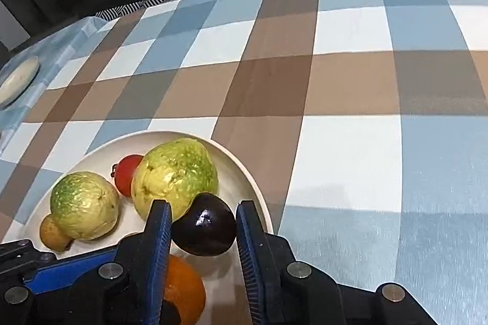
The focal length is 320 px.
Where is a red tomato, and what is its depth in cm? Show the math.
Pixel: (120, 179)
Edges: (118, 191), (130, 155)
Size in the image = √((130 - 118)² + (191 - 155)²) = 38 px
Actual size ≈ 2.5 cm
Depth = focal length · actual size / size in the image = 320 · 2.5 / 38 = 21.1 cm
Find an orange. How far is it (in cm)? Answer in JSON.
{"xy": [183, 283], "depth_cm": 11.9}
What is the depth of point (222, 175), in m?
0.18
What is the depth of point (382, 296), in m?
0.06
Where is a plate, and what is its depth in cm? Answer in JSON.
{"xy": [15, 84], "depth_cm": 79.1}
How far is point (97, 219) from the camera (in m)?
0.18
